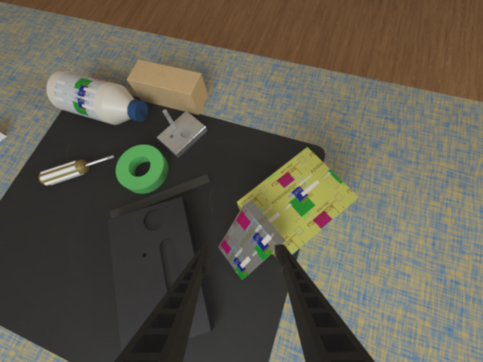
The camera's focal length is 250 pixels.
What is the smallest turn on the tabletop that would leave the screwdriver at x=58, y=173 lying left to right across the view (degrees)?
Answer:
19
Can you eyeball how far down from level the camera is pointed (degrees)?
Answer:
70
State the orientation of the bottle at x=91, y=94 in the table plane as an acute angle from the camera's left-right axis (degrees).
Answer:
19
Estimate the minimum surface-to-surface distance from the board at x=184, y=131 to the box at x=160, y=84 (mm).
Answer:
5
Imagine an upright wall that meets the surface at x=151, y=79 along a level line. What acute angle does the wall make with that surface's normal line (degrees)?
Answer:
0
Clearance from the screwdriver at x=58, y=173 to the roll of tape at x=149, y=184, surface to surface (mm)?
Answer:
16
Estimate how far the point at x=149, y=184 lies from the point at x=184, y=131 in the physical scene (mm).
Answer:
98
